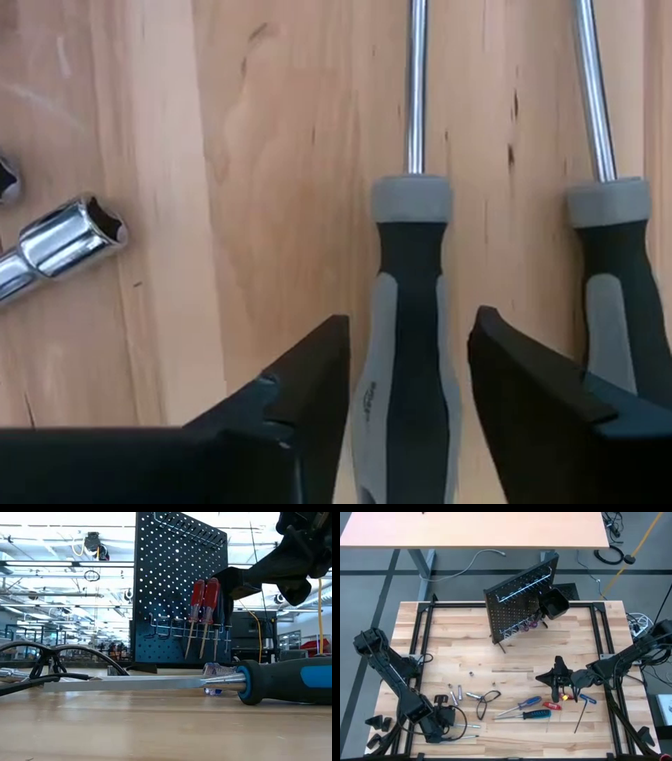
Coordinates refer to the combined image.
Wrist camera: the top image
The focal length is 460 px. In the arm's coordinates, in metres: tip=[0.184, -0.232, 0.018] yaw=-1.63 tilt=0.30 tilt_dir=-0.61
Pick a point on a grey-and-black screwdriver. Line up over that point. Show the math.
Grey-and-black screwdriver: at (406, 322)
Spot straight below the gripper: (399, 327)
Error right in the image ≈ 0.002 m
Error up in the image ≈ 0.001 m
Image right, in the arm's axes = (cos(yaw), sin(yaw)) = (cos(-1.63), sin(-1.63)) = (-0.059, -0.998)
Image up, in the arm's axes = (-sin(yaw), cos(yaw)) = (0.998, -0.059)
Move = error right * image right + error up * image up = 0.002 * (-0.059, -0.998) + 0.001 * (0.998, -0.059) = (0.001, -0.002) m
Goal = tip + move = (0.184, -0.232) + (0.001, -0.002) = (0.185, -0.234) m
Distance to move = sqrt(0.001^2 + (-0.002)^2) = 0.002 m
Lined up before the move (within 0.02 m)? 0.002 < 0.02, so yes
